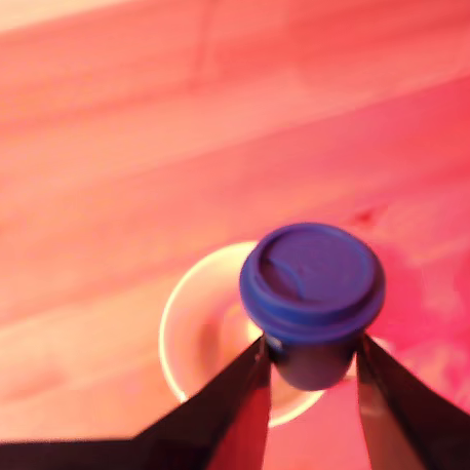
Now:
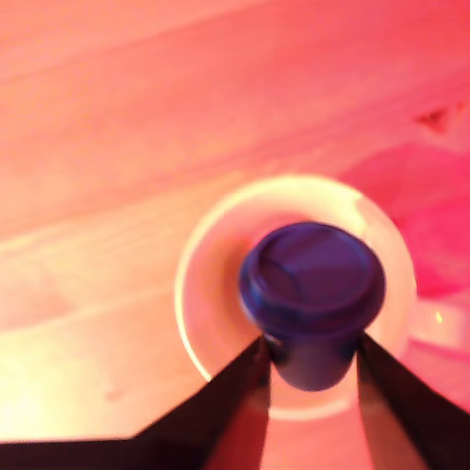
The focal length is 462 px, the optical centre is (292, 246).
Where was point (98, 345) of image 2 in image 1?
[87, 412]
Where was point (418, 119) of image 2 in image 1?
[352, 218]
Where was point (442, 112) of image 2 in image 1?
[370, 213]
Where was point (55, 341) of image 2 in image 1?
[50, 409]
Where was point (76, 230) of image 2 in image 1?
[78, 312]
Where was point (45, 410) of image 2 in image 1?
out of view
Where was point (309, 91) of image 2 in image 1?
[269, 200]
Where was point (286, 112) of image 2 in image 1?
[252, 215]
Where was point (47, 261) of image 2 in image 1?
[51, 339]
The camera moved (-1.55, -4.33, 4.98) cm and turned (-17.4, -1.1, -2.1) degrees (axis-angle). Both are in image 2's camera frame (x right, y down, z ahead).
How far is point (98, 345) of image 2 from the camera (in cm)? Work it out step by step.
Match in image 1: (87, 412)
Lens distortion: small
Without the rotation = (87, 412) rotated by (17.4, 1.1, 2.1) degrees = (106, 258)
Disparity in y = 258 - 345 = -87 px
Pixels from centre = 258 - 246 = 12 px
Depth = (focal length * move down - pixels from centre * move ahead) / disparity = (462 * (-4.33) - 12 * 4.98) / (-87) = (-2000.46 - 59.76) / (-87) = -2060.22 / (-87) = 23.7 cm
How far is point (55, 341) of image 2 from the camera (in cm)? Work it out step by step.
Match in image 1: (50, 409)
Lens distortion: small
Without the rotation = (50, 409) rotated by (17.4, 1.1, 2.1) degrees = (71, 254)
Disparity in y = 254 - 341 = -87 px
Pixels from centre = 254 - 246 = 8 px
Depth = (focal length * move down - pixels from centre * move ahead) / disparity = (462 * (-4.33) - 8 * 4.98) / (-87) = (-2000.46 - 39.84) / (-87) = -2040.3 / (-87) = 23.5 cm
